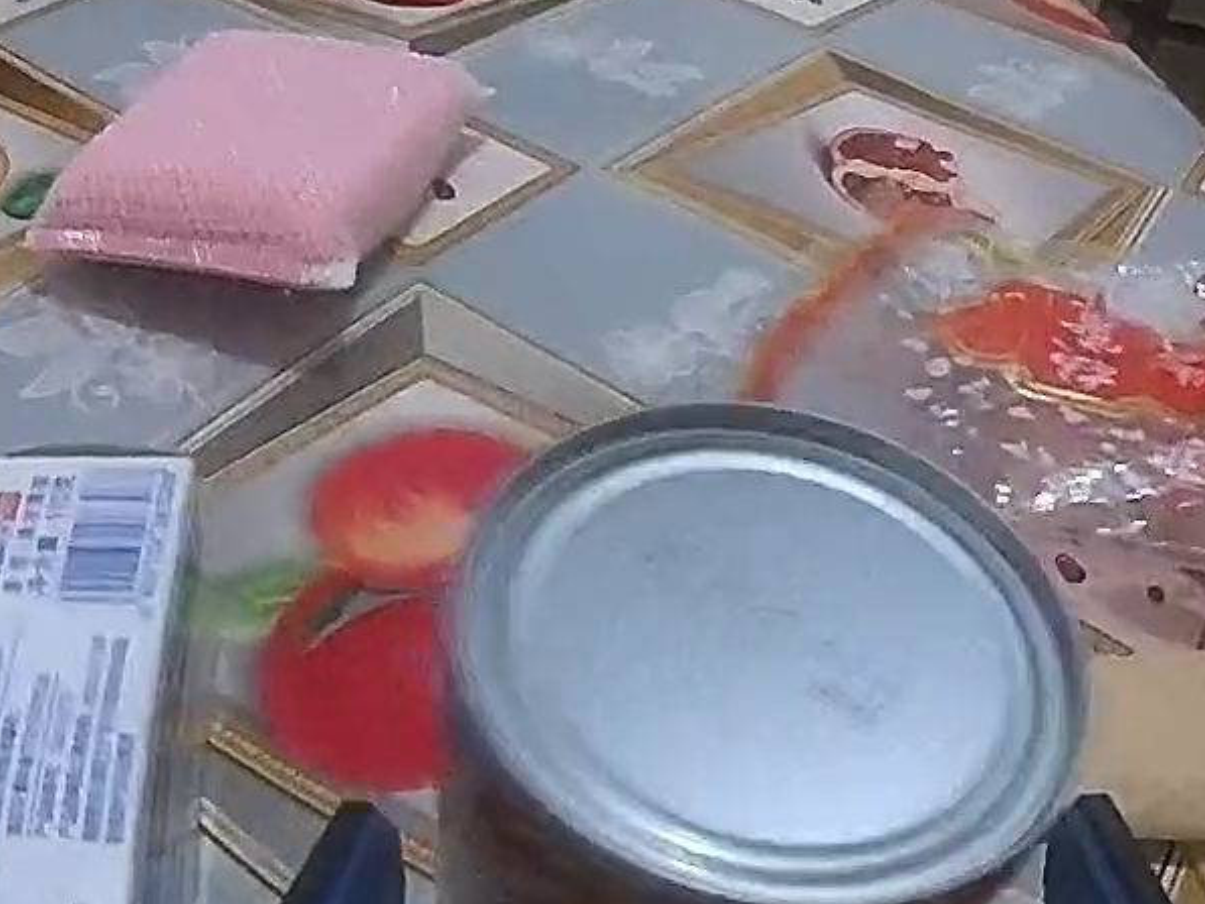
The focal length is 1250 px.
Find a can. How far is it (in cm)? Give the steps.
Location: (761, 701)
Opposite edges: (449, 755), (1075, 785)
Apparent span = √((1075 − 449)² + (785 − 755)²) = 627 px
Real span ≈ 6.1 cm
Depth = focal length × real span ÷ apparent span = 1250 × 6.1 ÷ 627 = 12.2 cm
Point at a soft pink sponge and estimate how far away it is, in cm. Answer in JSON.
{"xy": [269, 156], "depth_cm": 26.3}
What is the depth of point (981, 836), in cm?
11.2
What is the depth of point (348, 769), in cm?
20.0
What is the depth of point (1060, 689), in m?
0.12
